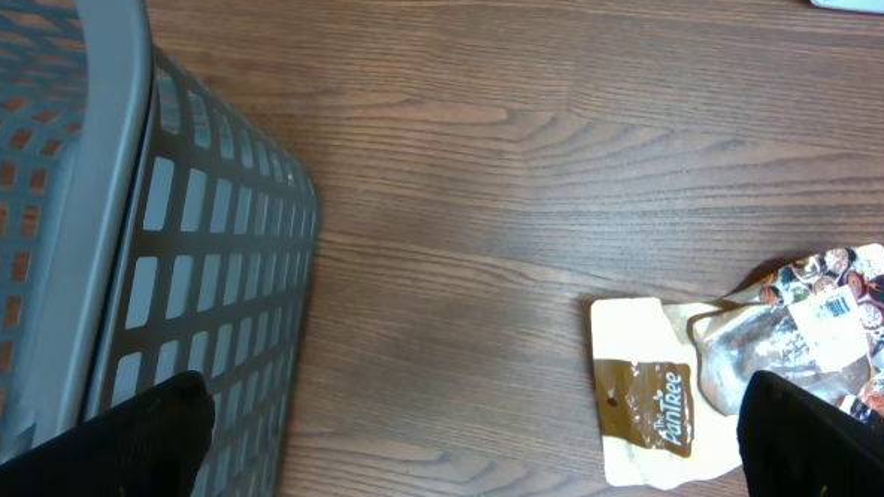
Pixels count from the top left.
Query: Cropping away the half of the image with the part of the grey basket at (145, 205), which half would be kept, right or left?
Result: Right.
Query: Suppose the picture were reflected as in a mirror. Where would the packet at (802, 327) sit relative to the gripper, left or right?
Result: Left.
